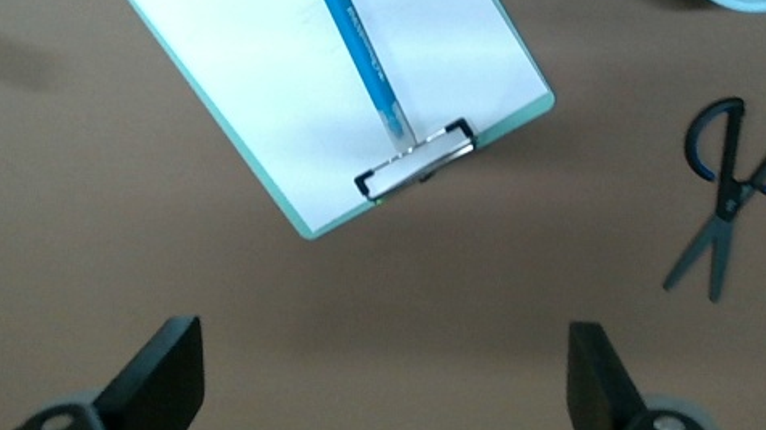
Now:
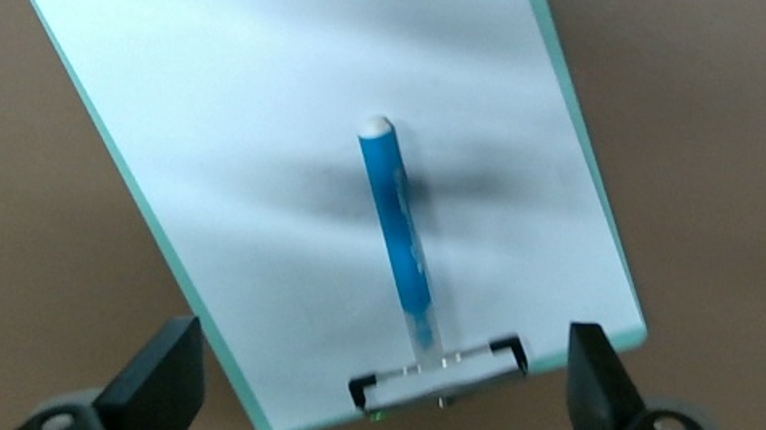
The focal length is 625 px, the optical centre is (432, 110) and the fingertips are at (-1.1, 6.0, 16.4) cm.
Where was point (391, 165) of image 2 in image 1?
[344, 4]
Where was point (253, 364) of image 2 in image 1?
[288, 183]
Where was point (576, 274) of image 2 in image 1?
[494, 64]
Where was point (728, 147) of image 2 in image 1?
out of view
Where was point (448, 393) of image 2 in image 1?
[426, 171]
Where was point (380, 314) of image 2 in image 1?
[366, 124]
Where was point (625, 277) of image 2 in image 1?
[527, 59]
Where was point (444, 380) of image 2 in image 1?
[420, 161]
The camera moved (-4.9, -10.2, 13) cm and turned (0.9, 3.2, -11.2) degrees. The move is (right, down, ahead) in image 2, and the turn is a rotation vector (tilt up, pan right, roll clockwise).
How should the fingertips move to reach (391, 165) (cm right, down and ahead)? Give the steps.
Same point in image 1: (344, 4)
Lens distortion: small
Without the rotation = (344, 4) rotated by (-0.9, -3.2, 11.2) degrees = (330, -5)
Shift in y = -5 - 165 = -170 px
Pixels from centre = -5 - 110 = -115 px
Depth = (focal length * move down - pixels from centre * move ahead) / shift = (625 * (-10.2) - (-115) * 13) / (-170) = (-6375 - (-1495)) / (-170) = -4880 / (-170) = 28.7 cm
Right of the camera = (x - centre x) * depth / focal length = (391 - 432) * 28.7 / 625 = -1.9 cm
Down from the camera = (y - centre y) * depth / focal length = (165 - 110) * 28.7 / 625 = 2.5 cm
From the fingertips = (right, down, depth) - fingertips = (-1.9, 2.5, 28.7) - (-1.1, 6.0, 16.4) = (-0.8, -3.5, 12.3) cm
Between the fingers? no
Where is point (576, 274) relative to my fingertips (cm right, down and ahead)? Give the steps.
Same point in image 1: (494, 64)
Lens distortion: small
Without the rotation = (494, 64) rotated by (-0.9, -3.2, 11.2) degrees = (466, 83)
Shift in y = 83 - 274 = -191 px
Pixels from centre = 83 - 110 = -27 px
Depth = (focal length * move down - pixels from centre * move ahead) / shift = (625 * (-10.2) - (-27) * 13) / (-191) = (-6375 - (-351)) / (-191) = -6024 / (-191) = 31.5 cm
Right of the camera = (x - centre x) * depth / focal length = (576 - 432) * 31.5 / 625 = 7.3 cm
Down from the camera = (y - centre y) * depth / focal length = (274 - 110) * 31.5 / 625 = 8.3 cm
From the fingertips = (right, down, depth) - fingertips = (7.3, 8.3, 31.5) - (-1.1, 6.0, 16.4) = (8.4, 2.3, 15.1) cm
Between the fingers? no
